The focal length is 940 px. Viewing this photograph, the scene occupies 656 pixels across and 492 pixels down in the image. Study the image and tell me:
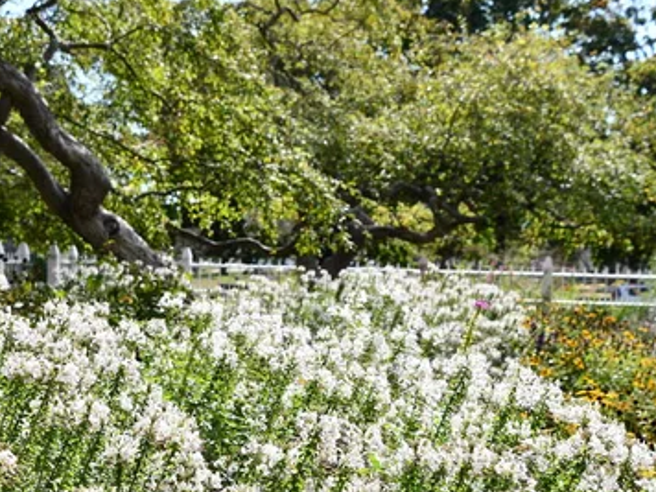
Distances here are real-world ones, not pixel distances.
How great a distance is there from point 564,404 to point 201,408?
7.84 feet

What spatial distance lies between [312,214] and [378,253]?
30.1 feet

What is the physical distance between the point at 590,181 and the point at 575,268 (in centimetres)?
2424

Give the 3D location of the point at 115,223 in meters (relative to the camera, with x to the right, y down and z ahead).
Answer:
(-2.64, -0.28, 11.57)

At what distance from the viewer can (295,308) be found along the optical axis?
8.84 meters

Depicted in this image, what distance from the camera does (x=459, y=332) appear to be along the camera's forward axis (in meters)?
8.60

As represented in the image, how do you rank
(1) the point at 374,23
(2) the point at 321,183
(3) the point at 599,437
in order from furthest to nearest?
(1) the point at 374,23
(2) the point at 321,183
(3) the point at 599,437

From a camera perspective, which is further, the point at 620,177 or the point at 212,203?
the point at 620,177

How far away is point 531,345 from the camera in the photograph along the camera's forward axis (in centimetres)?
954

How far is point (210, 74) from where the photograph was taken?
12.1 meters

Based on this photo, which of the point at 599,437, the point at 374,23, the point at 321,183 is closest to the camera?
the point at 599,437

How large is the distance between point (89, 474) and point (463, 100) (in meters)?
15.7

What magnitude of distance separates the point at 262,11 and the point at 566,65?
7030 millimetres

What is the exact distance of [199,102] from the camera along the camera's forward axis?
12.0 meters

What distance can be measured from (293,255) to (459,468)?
17.1 metres

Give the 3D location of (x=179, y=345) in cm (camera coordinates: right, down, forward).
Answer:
(-88, 59, 552)

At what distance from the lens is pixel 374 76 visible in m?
20.1

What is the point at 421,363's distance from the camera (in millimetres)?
5721

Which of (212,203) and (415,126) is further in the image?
(415,126)

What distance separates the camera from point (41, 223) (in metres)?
16.1

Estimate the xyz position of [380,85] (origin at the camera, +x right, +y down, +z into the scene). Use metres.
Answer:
(1.07, -3.31, 19.85)

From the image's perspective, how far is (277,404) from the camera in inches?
171

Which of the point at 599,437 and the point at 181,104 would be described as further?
the point at 181,104
